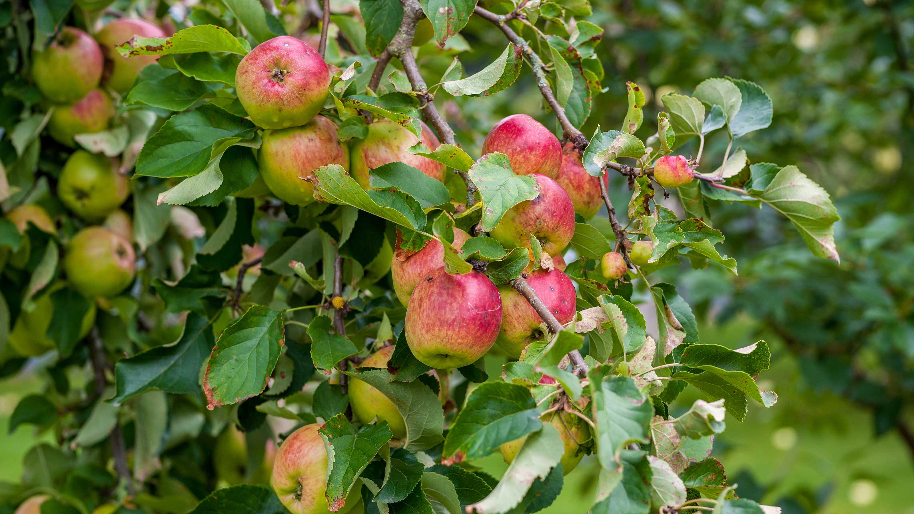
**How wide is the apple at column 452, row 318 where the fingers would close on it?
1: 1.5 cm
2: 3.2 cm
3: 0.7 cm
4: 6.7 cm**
4: 6.7 cm

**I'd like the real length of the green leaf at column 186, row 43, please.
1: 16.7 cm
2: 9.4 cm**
2: 9.4 cm

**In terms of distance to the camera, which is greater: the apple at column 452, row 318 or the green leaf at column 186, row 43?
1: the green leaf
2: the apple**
1: the green leaf

